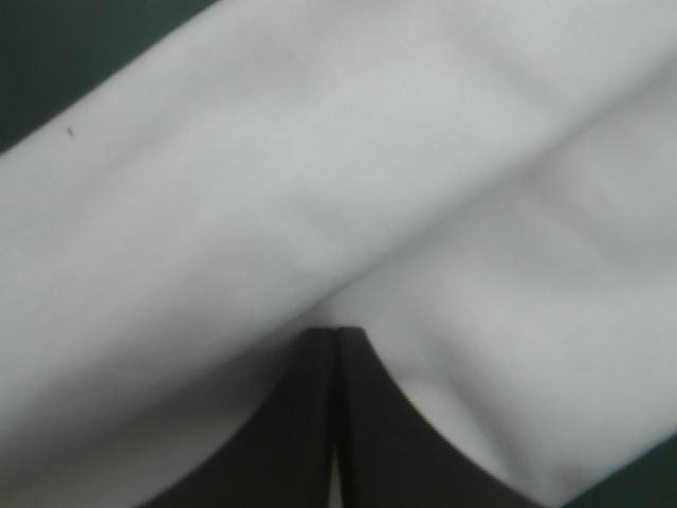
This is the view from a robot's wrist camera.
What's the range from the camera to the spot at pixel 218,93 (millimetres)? 110
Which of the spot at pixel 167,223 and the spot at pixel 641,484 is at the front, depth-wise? spot at pixel 167,223
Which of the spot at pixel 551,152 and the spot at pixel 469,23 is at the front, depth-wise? spot at pixel 469,23
